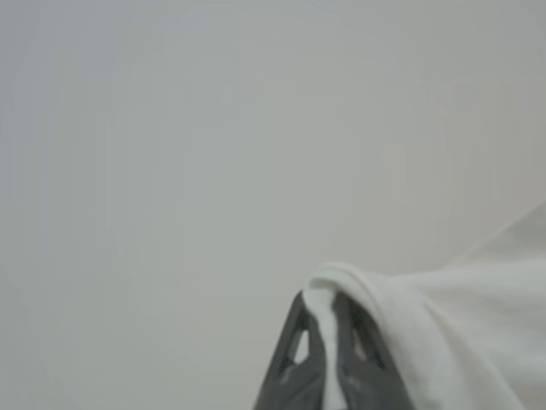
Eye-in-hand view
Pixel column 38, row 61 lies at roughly 32.3 centimetres from the camera.
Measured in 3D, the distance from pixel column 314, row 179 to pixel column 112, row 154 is 13.3 centimetres.
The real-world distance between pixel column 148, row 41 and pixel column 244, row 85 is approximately 6.9 centimetres.
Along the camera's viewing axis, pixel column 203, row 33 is 31.7 centimetres out.
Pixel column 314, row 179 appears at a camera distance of 31.0 centimetres.
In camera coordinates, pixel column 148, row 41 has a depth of 31.9 centimetres.
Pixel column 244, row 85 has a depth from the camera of 31.4 centimetres.
